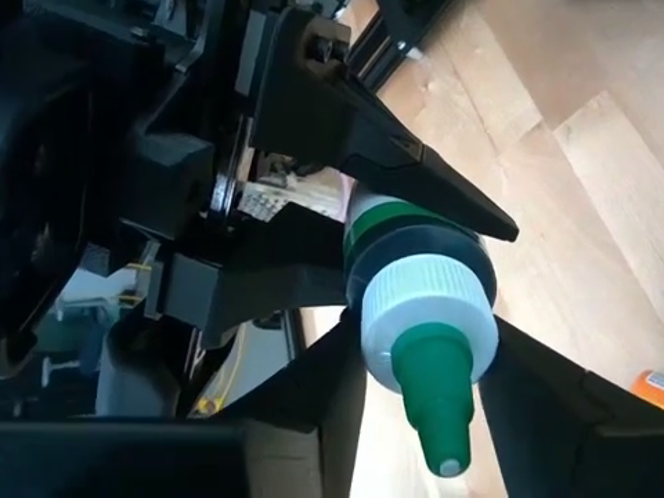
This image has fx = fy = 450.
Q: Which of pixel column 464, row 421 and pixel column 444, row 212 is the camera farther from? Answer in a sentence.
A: Pixel column 444, row 212, it's more distant.
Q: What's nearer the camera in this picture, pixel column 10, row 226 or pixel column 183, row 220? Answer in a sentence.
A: I'd say pixel column 10, row 226.
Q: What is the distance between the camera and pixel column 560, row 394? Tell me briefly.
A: Close to 62 mm.
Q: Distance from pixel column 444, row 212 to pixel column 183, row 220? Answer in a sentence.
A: The distance is about 67 mm.
